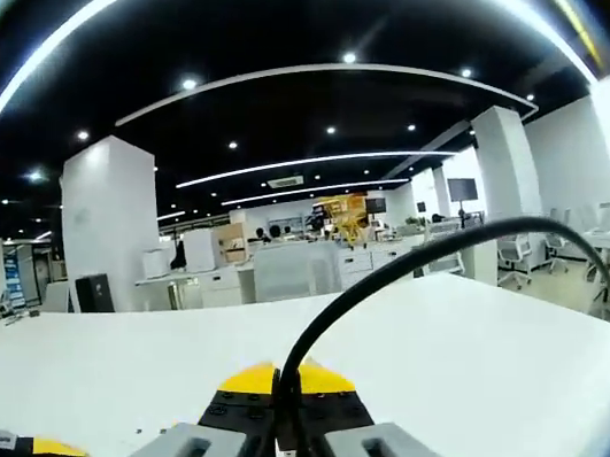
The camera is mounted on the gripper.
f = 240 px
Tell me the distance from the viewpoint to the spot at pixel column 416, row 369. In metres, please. ~0.27 meters
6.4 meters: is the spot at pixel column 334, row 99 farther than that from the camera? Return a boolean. false
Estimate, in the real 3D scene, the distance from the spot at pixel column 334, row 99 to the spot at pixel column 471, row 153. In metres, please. ~3.68 meters
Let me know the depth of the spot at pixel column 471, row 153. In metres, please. ~4.48 meters
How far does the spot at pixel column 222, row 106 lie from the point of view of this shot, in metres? ~2.88 meters
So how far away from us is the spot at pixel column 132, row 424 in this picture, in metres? ~0.17 meters
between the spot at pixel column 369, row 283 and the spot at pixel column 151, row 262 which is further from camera the spot at pixel column 151, row 262
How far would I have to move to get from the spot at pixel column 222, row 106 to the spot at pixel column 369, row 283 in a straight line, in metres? ~3.46 meters
